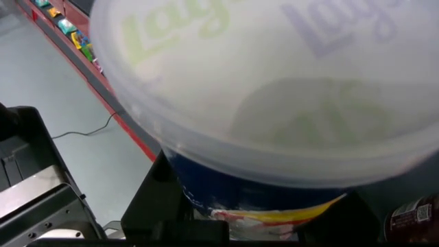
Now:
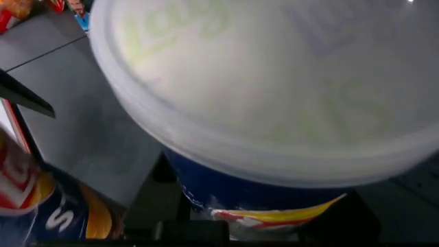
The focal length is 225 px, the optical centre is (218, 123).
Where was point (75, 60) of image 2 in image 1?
out of view
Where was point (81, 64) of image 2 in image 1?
out of view
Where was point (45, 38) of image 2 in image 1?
out of view
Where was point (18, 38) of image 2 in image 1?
out of view
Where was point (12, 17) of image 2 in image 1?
out of view
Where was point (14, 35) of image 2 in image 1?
out of view
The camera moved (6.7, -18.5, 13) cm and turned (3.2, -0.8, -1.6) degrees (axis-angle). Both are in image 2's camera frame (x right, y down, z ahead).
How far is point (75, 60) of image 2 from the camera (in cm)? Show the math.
Same point in image 1: out of view, so can't triangulate
Depth by eye: about 43.4 cm
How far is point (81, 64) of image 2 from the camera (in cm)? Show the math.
Same point in image 1: out of view, so can't triangulate
Depth by eye: about 42.6 cm
